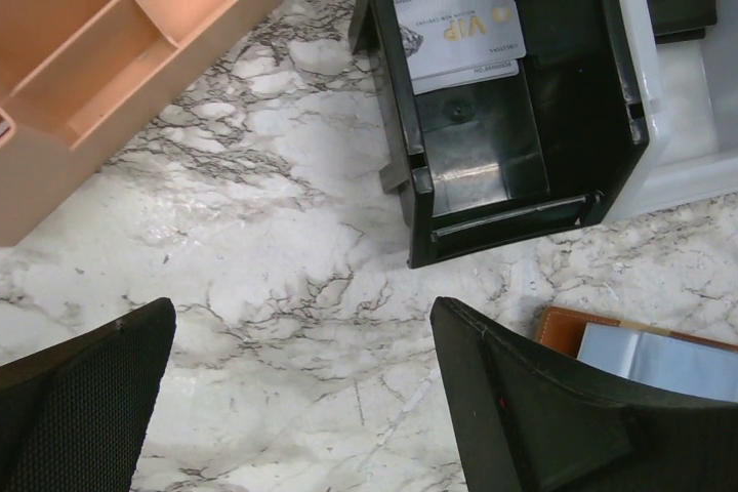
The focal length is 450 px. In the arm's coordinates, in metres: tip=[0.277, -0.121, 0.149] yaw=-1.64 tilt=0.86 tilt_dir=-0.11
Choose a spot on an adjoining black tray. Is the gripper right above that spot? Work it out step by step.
Adjoining black tray: pixel (518, 148)
Where the gripper would land: (302, 277)
Offset right in the picture ≈ 0.143 m
Offset up in the picture ≈ 0.084 m
Picture right, in the arm's axes = (cos(yaw), sin(yaw)) = (cos(-1.64), sin(-1.64)) = (-0.069, -0.998)
Picture up, in the arm's axes = (-sin(yaw), cos(yaw)) = (0.998, -0.069)
Move = offset right × picture right + offset up × picture up = 0.143 × (-0.069, -0.998) + 0.084 × (0.998, -0.069) = (0.074, -0.149) m
Target = tip + move = (0.277, -0.121) + (0.074, -0.149) = (0.351, -0.270) m
Length of the move = √(0.074² + (-0.149)²) = 0.166 m
Lined up (within 0.02 m)? 0.166 ≥ 0.02, so no
